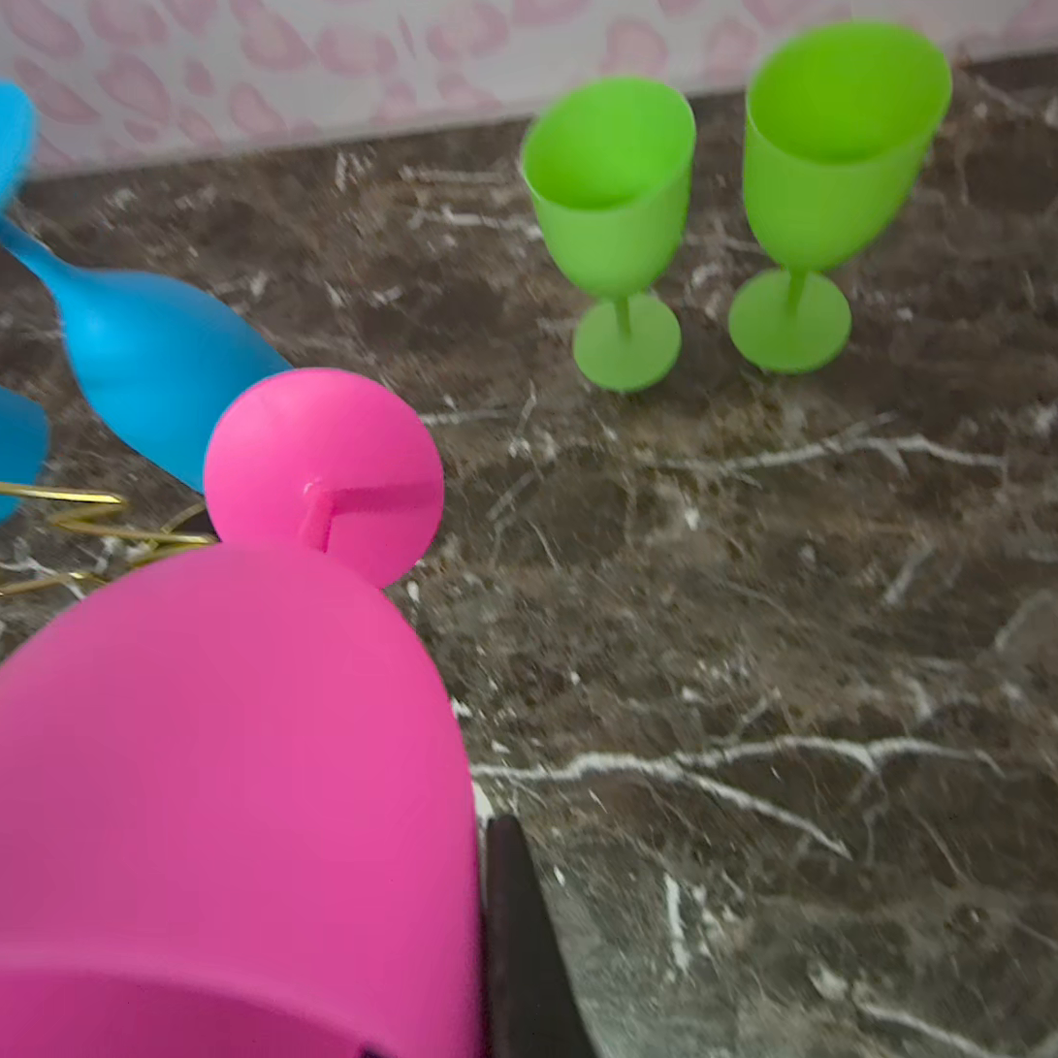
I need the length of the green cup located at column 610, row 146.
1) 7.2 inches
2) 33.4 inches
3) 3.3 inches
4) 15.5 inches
1
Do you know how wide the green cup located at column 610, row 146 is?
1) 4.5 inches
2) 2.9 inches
2
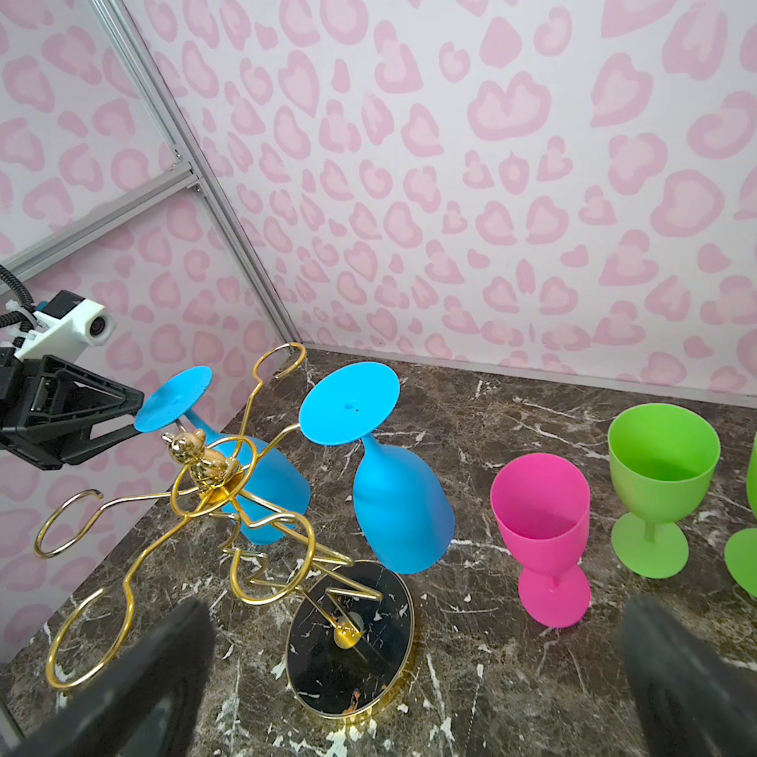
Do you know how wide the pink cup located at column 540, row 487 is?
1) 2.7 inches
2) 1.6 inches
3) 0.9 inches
1
